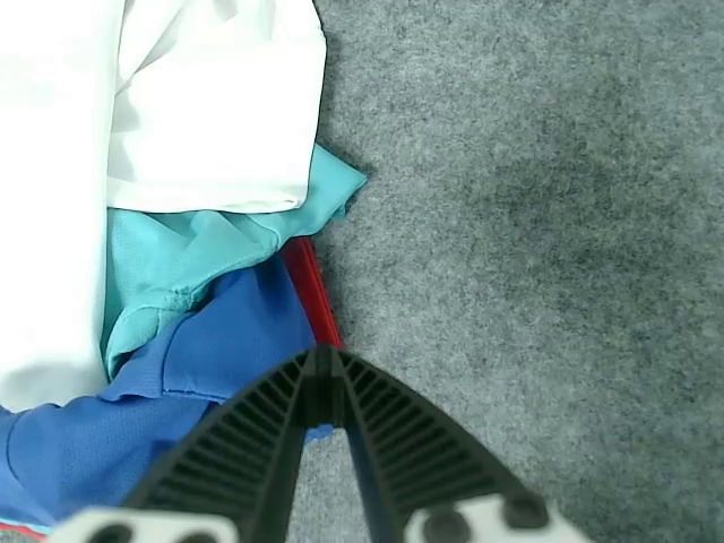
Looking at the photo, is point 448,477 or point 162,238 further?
point 162,238

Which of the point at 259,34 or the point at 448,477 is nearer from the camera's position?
the point at 448,477

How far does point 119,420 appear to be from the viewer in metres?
0.19

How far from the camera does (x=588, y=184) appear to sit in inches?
9.64

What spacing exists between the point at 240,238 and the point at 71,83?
105mm

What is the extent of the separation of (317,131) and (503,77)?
3.80 inches

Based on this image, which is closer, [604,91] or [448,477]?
[448,477]

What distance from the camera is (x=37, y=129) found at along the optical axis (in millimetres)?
231

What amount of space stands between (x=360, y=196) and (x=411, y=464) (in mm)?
185

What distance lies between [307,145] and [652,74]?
16.7 cm

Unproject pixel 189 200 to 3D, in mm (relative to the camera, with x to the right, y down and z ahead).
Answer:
(-76, -32, 228)

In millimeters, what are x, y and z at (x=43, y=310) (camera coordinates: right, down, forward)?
(-151, 18, 245)

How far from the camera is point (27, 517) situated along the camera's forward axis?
0.19 m

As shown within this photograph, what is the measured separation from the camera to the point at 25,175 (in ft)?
0.77

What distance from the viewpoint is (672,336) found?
0.24 metres

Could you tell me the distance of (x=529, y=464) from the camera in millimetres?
245

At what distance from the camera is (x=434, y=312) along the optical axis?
9.97 inches
